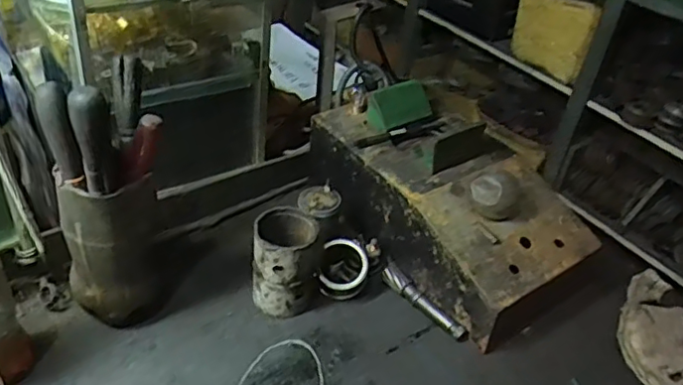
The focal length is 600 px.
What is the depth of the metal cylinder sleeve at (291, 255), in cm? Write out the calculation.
Opposite edges: (287, 206), (283, 318)
Actual span ≈ 12.5 cm
Span in pixels = √((287 − 283)² + (318 − 206)²) = 112 px
Depth = focal length × actual span ÷ span in pixels = 600 × 12.5 ÷ 112 = 67.0 cm
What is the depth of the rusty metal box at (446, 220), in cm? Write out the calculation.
Opposite edges: (338, 106), (548, 305)
Actual span ≈ 36.1 cm
Span in pixels = √((548 − 338)² + (305 − 106)²) = 289 px
Depth = focal length × actual span ÷ span in pixels = 600 × 36.1 ÷ 289 = 74.9 cm
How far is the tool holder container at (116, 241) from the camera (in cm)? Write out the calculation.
Opposite edges: (108, 193), (123, 327)
Actual span ≈ 13.5 cm
Span in pixels = √((123 − 108)² + (327 − 193)²) = 135 px
Depth = focal length × actual span ÷ span in pixels = 600 × 13.5 ÷ 135 = 60.0 cm
